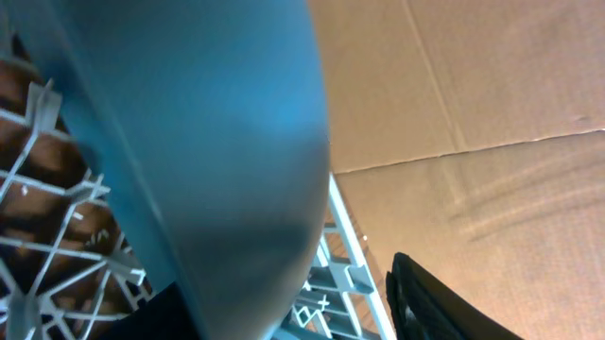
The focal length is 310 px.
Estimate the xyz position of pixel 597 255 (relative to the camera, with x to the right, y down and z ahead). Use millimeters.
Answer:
(266, 77, 271)

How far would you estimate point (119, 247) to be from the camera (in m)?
0.234

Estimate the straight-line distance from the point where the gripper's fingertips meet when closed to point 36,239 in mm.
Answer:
207

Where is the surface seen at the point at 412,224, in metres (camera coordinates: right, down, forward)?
(0.143, 0.070, 0.387)

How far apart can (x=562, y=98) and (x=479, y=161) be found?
0.084 meters

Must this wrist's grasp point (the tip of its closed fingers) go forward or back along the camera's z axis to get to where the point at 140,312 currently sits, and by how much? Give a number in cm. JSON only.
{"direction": "back", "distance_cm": 3.4}

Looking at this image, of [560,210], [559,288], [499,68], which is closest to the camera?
[499,68]

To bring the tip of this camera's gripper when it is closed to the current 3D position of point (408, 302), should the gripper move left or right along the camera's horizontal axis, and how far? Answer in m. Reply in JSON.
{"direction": "right", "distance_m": 0.030}

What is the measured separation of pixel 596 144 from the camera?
235 mm

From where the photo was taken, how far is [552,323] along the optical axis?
329 millimetres

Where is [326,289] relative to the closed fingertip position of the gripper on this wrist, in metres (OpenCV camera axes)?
(0.030, 0.099, 0.245)

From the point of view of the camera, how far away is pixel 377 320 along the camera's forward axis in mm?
299

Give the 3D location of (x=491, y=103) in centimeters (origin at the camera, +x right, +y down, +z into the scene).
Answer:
(16.8, -5.8, 26.8)

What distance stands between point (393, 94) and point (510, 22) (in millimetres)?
115

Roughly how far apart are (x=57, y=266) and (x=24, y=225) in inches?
1.37

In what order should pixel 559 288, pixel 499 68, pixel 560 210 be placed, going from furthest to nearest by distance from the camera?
pixel 559 288 > pixel 560 210 > pixel 499 68

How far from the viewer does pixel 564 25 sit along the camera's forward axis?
0.215 meters

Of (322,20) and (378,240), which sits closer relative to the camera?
(322,20)

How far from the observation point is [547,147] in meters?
0.256

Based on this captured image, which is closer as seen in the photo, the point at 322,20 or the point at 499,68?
the point at 499,68

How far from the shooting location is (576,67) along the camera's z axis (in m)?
0.221

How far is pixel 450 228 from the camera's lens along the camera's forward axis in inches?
13.95

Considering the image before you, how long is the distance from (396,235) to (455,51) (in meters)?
0.242

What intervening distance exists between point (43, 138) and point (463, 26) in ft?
1.097

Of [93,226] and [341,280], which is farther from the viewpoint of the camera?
[341,280]

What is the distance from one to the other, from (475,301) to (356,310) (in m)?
0.169

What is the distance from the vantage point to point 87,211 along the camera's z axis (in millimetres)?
225
